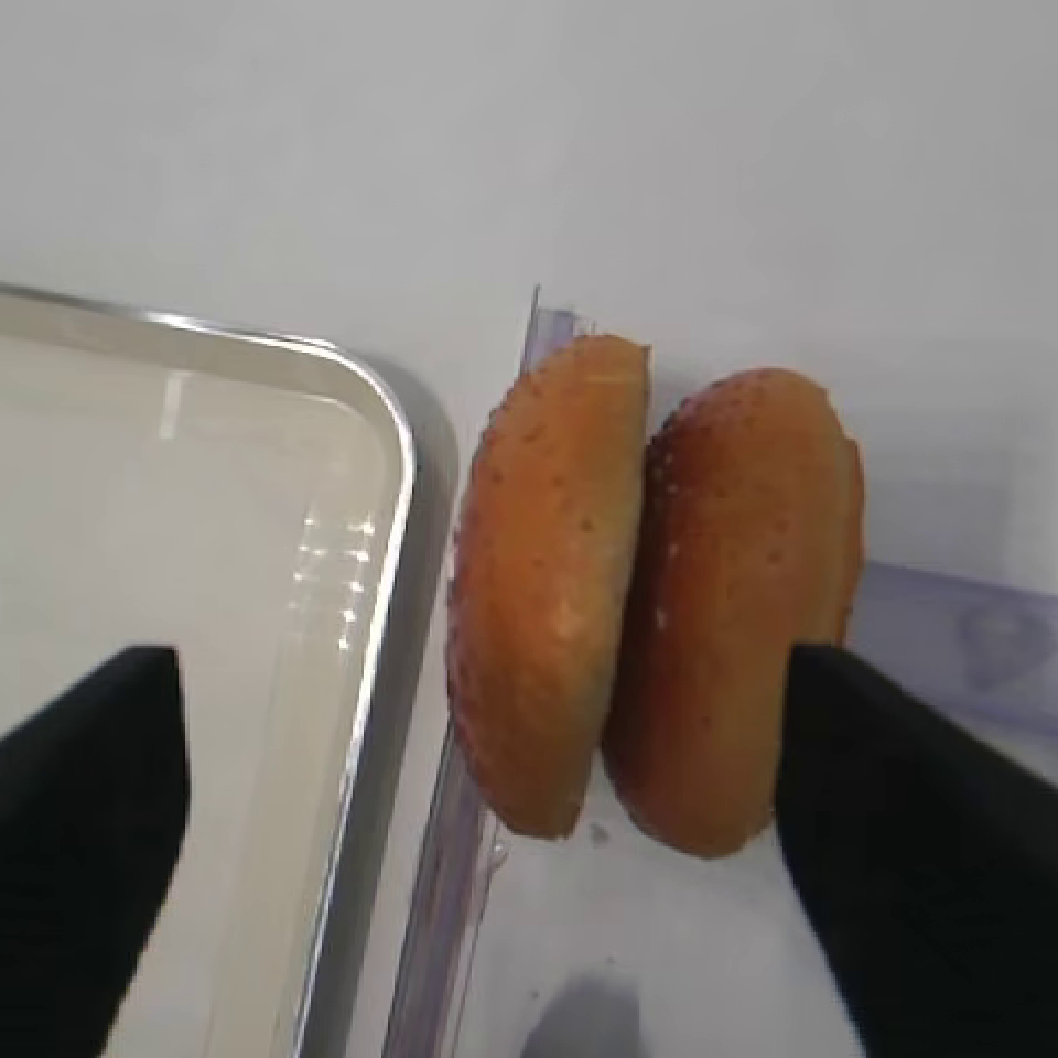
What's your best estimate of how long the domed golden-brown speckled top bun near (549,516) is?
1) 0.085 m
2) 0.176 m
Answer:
1
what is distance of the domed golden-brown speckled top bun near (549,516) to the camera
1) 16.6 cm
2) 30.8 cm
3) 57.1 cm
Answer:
1
